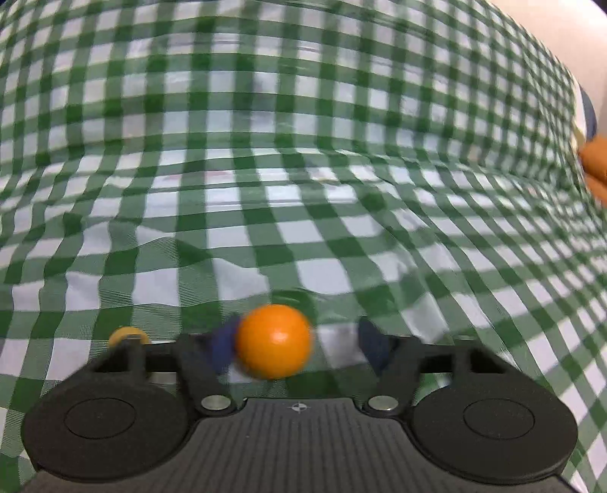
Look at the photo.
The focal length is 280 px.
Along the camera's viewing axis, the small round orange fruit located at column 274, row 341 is 0.111 m out.
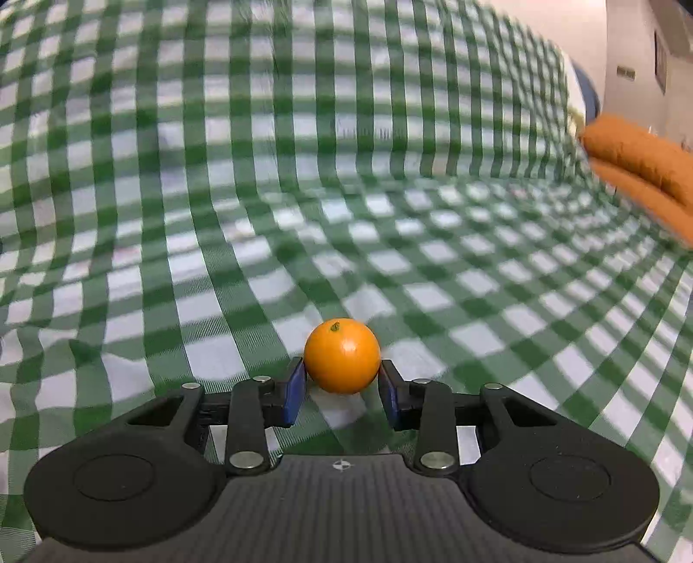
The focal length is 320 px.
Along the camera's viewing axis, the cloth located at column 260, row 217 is 0.345 m out.
